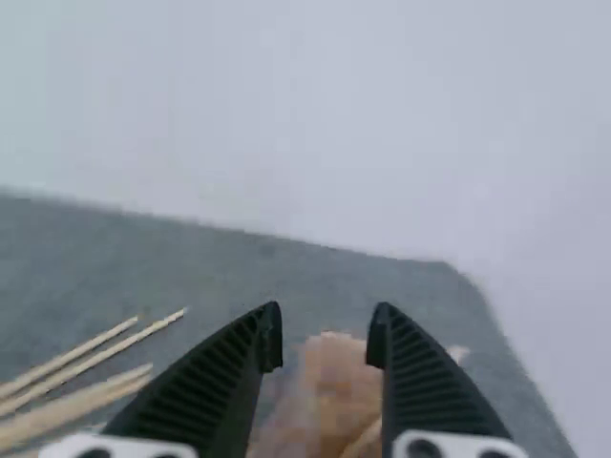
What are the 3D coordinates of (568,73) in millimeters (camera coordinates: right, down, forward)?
(273, -153, 443)

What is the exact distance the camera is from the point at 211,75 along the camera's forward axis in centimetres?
42.5

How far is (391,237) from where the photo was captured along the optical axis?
1.976 ft

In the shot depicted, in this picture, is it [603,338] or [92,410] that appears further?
[603,338]

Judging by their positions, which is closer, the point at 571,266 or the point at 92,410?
the point at 92,410

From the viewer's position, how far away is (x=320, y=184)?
0.53m

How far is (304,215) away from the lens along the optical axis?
0.56m

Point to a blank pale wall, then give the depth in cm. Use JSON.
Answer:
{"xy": [334, 114], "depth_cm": 46.5}

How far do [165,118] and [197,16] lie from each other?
0.11 meters

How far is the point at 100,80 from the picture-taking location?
1.364 feet

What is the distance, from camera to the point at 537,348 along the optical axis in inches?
21.01

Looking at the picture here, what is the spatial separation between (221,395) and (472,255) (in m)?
0.60

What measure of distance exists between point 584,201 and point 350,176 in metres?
0.26

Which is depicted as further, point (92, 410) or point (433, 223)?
point (433, 223)

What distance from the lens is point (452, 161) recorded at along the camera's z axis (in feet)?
1.70

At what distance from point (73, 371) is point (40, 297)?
2.69 inches

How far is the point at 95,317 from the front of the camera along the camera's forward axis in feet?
1.11

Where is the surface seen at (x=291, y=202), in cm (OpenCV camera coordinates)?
(-1.1, -2.7, 54.4)
